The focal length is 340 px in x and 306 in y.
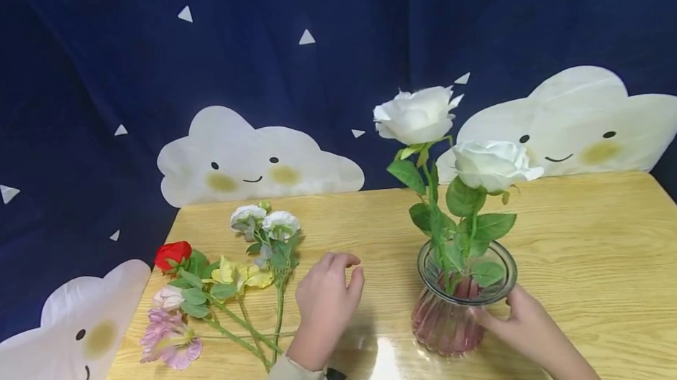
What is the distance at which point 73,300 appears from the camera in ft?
1.581

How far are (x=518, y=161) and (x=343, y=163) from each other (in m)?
0.408

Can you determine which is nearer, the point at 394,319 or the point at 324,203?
the point at 394,319

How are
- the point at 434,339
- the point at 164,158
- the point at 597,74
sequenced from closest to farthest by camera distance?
1. the point at 434,339
2. the point at 597,74
3. the point at 164,158

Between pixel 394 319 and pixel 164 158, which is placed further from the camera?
pixel 164 158

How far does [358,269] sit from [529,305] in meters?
0.190

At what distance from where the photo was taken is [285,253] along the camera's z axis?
60.8 cm

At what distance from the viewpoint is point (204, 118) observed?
2.082ft

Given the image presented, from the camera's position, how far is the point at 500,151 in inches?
12.71

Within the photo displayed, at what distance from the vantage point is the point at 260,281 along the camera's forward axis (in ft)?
2.039

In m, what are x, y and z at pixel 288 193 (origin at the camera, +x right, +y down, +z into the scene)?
(-0.114, 0.010, 0.779)

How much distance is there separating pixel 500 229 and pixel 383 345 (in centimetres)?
28.9

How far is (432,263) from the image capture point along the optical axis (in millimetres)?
401

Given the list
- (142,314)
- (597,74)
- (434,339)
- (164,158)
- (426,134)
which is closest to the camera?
(426,134)

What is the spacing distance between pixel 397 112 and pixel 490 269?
22.4cm

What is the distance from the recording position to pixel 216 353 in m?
0.545

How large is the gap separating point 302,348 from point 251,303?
0.281m

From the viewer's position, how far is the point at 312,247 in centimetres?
67.1

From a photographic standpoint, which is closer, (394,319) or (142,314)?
(394,319)

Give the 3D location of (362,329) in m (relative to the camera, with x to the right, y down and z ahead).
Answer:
(0.039, 0.251, 0.539)

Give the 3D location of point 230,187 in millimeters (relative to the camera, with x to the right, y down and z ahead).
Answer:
(-243, -6, 765)

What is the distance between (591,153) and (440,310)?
46.1 centimetres

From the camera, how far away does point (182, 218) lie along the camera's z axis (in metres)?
0.790
